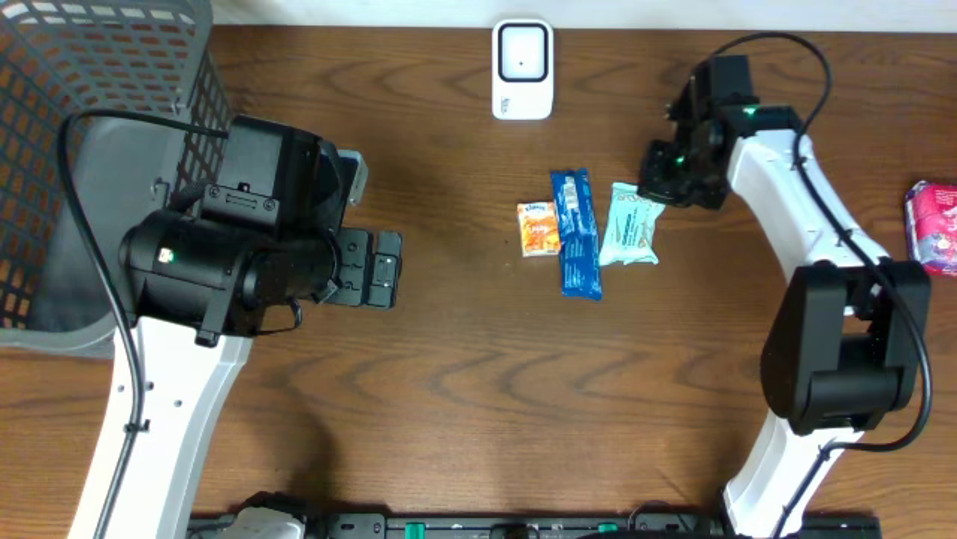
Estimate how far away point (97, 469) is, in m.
0.38
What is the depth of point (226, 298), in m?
0.39
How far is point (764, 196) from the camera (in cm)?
59.0
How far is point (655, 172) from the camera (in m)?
0.81
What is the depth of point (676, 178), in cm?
79.2
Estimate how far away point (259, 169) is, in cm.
44.4
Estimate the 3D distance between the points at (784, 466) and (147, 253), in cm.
52.0
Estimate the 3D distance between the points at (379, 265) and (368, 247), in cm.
2.4
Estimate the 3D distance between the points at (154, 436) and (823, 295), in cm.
43.9
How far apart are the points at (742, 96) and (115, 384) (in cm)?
62.2
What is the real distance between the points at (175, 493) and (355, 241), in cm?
23.9
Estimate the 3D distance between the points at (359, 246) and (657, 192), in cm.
40.3
